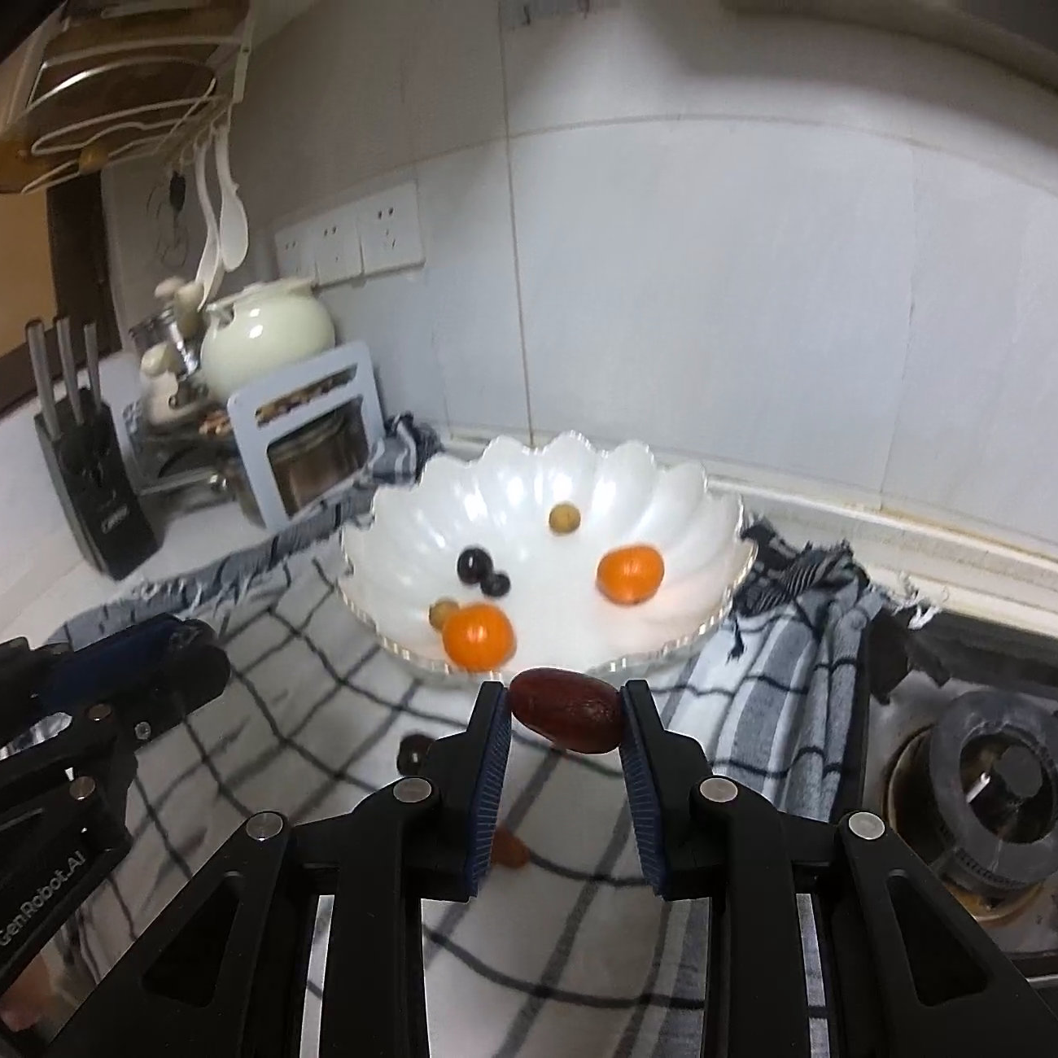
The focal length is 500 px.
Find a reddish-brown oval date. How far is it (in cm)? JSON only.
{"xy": [569, 709], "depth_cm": 11.4}
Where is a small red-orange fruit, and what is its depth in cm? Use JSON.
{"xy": [512, 851], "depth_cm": 21.0}
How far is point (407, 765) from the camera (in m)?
0.242
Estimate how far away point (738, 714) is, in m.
0.260
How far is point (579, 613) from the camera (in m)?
0.353
